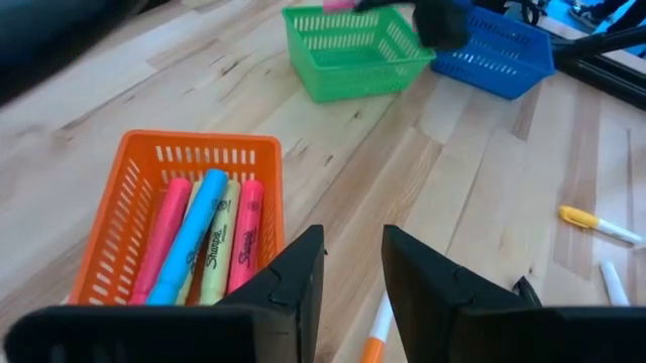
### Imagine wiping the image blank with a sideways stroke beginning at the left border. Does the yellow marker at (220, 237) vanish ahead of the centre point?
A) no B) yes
B

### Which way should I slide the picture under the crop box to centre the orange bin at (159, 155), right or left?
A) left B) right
B

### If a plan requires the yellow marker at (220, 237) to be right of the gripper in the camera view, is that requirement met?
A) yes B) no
B

